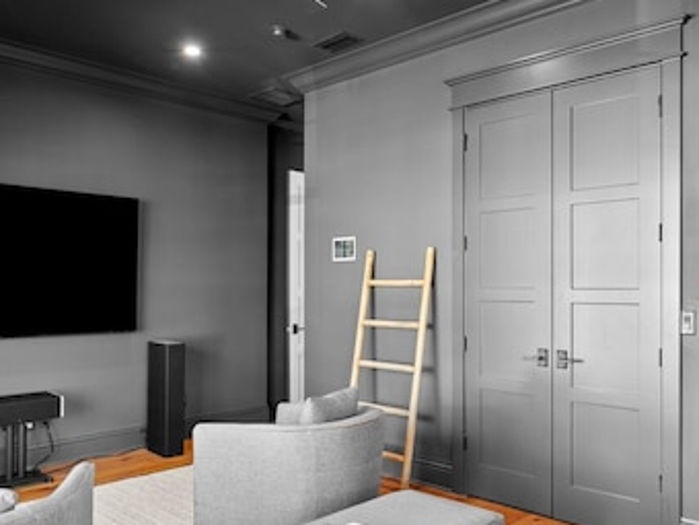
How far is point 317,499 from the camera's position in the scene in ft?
9.70

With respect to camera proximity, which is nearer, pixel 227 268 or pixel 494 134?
pixel 494 134

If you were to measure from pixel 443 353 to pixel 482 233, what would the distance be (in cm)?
85

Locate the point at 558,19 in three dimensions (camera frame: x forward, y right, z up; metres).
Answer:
(3.78, 1.21, 1.40)

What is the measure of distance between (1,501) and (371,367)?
313 cm

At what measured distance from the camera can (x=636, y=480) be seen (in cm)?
333

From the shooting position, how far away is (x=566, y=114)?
12.2 ft

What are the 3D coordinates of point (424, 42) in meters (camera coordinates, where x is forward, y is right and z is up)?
(4.46, 0.51, 1.46)

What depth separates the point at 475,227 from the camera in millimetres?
4197

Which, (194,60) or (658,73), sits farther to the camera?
(194,60)

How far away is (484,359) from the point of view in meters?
4.15

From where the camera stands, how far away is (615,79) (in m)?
3.48

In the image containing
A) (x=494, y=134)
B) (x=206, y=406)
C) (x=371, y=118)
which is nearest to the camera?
(x=494, y=134)

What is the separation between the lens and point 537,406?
3.83 metres

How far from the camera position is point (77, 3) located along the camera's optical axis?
4.21 metres

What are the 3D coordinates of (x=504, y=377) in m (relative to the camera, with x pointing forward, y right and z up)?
(4.01, 0.96, -0.71)

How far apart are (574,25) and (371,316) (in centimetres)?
242

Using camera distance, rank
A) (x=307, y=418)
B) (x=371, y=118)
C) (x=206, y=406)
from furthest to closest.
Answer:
(x=206, y=406), (x=371, y=118), (x=307, y=418)

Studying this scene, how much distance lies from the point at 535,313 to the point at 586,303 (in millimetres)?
354

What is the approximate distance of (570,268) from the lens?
3.68m

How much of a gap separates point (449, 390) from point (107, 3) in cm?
316

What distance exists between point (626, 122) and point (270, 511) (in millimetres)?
2616

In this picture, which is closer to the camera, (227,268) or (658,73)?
(658,73)
